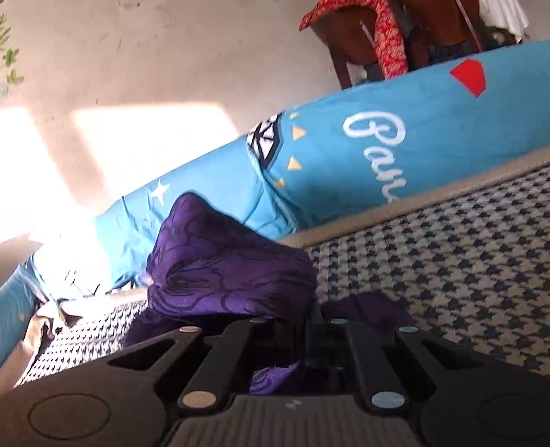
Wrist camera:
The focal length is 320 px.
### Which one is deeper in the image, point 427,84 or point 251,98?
Point 251,98 lies farther out.

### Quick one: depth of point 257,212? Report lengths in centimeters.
That's 48.7 centimeters.

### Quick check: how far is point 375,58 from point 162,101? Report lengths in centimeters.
I'd say 90.7 centimeters.

